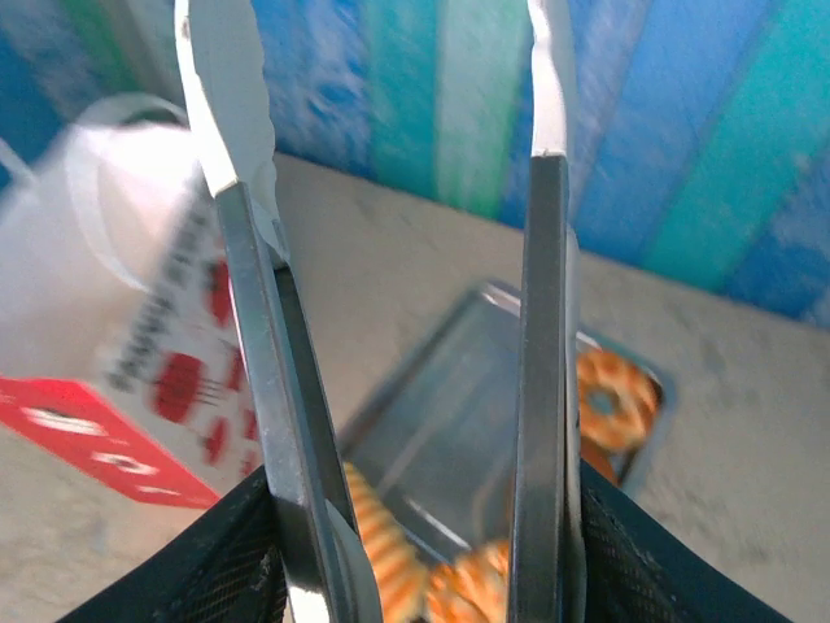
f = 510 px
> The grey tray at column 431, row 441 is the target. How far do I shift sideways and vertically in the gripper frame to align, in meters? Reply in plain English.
It's 0.01 m right and 0.28 m down in the gripper's frame.
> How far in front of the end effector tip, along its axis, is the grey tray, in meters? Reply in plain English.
Looks like 0.32 m.
